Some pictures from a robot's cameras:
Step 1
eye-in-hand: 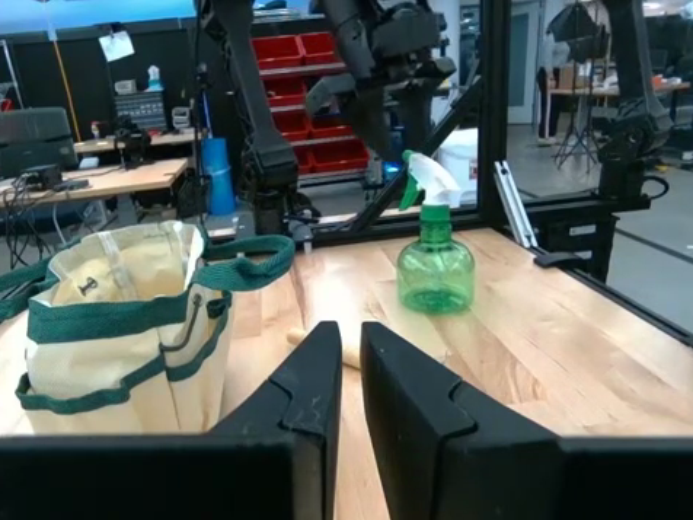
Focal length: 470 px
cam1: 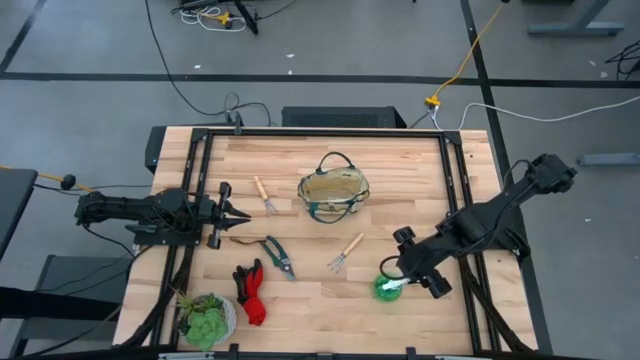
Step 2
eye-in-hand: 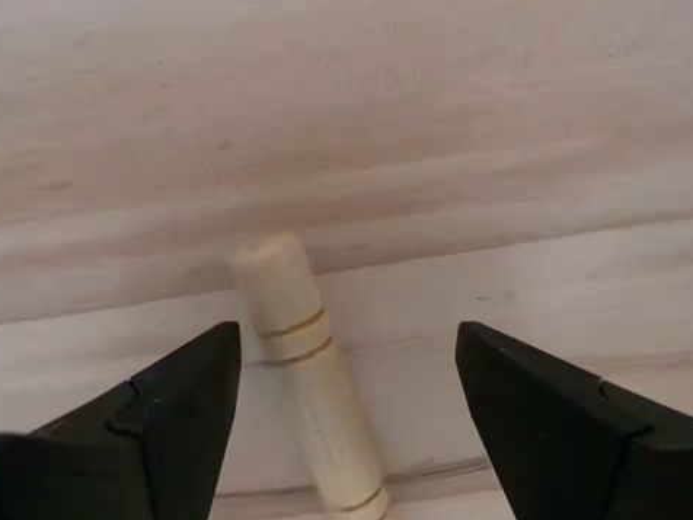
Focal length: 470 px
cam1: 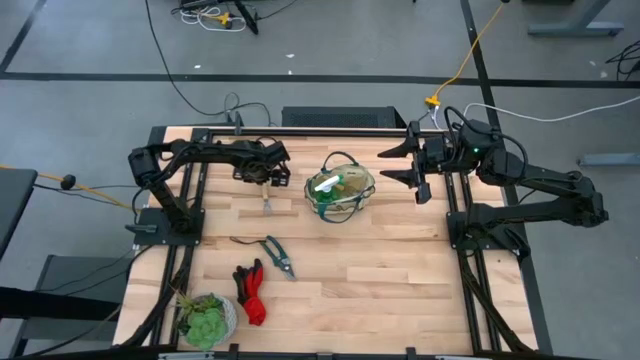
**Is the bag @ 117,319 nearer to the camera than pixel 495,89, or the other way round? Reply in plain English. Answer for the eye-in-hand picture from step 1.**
Should be the bag @ 117,319.

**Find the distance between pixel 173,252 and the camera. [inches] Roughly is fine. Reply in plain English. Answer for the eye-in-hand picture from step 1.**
About 16 in from the camera.

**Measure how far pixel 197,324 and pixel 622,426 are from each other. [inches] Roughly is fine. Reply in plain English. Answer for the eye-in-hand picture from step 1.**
Around 12 in, point to point.

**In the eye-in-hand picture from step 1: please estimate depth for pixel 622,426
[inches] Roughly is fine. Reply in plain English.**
Approximately 14 in.

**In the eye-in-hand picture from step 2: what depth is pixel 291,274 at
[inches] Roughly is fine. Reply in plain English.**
Depth: 4 in.

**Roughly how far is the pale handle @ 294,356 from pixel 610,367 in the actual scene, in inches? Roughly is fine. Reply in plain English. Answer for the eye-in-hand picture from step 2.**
3 in or so.

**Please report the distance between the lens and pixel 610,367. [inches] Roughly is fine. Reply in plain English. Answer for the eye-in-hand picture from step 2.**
About 5 in.

